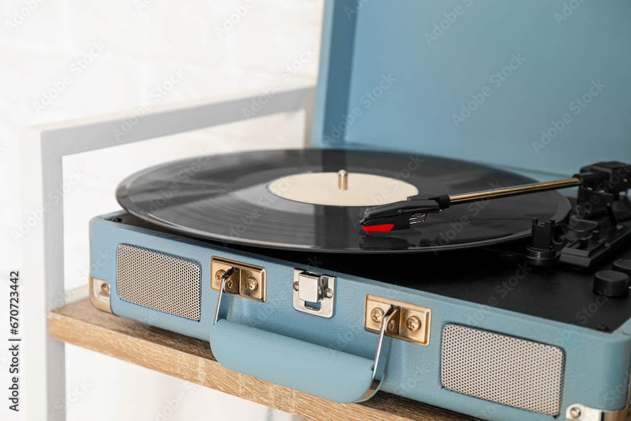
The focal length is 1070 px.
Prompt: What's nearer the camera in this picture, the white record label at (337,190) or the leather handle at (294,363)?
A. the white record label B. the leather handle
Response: B

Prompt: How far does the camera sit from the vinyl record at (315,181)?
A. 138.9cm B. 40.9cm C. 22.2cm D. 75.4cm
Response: D

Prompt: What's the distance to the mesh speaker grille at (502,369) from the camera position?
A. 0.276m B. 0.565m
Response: B

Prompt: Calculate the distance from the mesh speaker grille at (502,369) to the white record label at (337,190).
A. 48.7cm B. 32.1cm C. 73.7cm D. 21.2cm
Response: D

